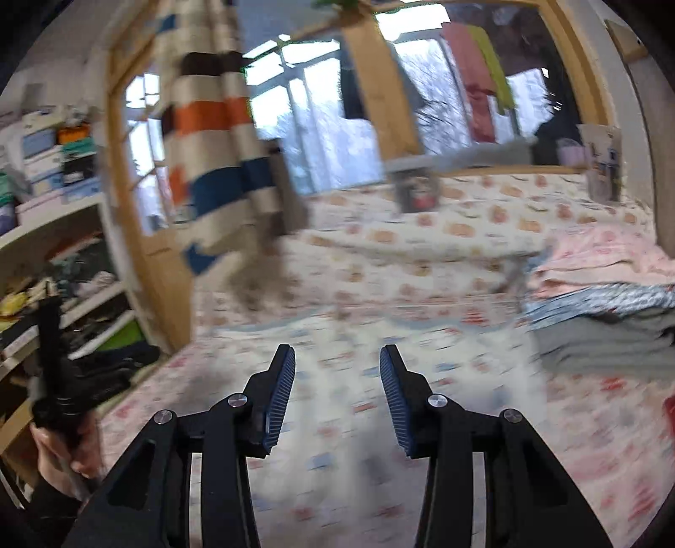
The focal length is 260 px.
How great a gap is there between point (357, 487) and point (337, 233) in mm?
409

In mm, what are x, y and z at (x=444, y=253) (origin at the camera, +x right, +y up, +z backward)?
(175, 51, -397)

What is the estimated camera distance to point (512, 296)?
1.241 ft

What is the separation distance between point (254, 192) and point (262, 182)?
27 millimetres

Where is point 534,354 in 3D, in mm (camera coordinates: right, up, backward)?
(221, -79, -222)

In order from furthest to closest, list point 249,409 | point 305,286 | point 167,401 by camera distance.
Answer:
point 305,286, point 167,401, point 249,409

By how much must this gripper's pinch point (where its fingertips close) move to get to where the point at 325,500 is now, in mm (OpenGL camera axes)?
(-11, -144, -30)

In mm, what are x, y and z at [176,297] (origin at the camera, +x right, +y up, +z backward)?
(-787, -63, -1084)

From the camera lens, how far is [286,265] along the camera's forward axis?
54.3cm

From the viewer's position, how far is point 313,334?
0.419 meters

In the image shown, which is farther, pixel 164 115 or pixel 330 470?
pixel 164 115

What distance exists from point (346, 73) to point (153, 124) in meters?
0.833

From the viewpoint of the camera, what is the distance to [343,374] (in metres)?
0.320

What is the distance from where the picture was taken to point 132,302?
3.233 ft

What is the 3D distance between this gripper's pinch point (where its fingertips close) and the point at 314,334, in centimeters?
29.5

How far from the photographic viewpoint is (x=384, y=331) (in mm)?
378

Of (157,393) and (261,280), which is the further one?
(261,280)

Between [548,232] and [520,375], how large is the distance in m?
0.247

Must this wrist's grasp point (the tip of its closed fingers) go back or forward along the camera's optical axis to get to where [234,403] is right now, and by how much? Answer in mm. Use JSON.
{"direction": "back", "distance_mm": 56}

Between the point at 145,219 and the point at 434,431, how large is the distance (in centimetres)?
141.1

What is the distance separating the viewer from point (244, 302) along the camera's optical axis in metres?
0.648

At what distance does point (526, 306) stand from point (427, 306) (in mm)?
176

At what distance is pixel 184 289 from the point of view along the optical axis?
103.5 cm

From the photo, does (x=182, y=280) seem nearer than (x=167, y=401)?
No

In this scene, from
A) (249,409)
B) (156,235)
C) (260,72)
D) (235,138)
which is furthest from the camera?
(260,72)

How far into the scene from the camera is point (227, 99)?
372mm

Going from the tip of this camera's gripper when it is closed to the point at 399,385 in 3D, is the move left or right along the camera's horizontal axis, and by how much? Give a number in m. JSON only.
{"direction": "right", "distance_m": 0.021}
